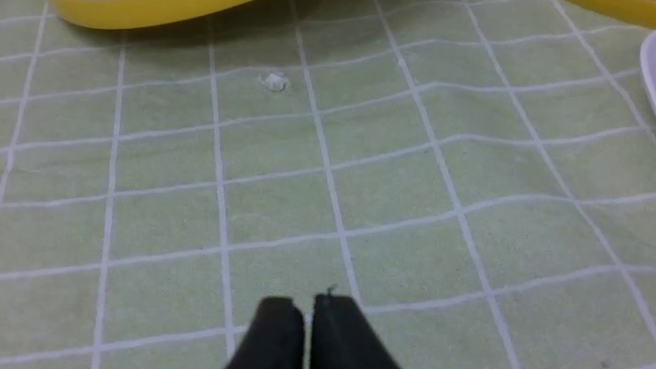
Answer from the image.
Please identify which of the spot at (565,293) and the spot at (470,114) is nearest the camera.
the spot at (565,293)
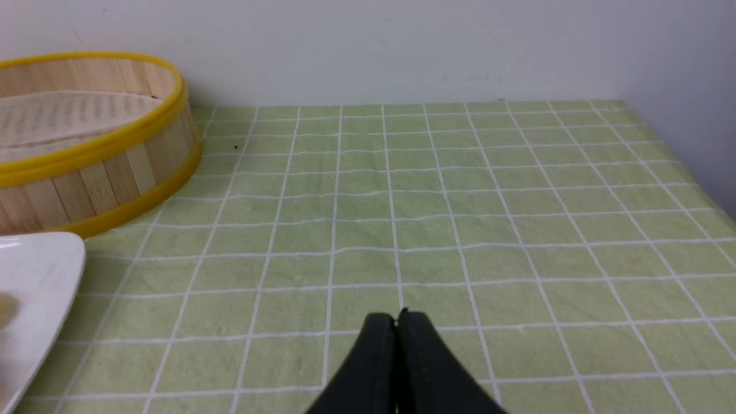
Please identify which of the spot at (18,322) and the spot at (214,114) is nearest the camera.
the spot at (18,322)
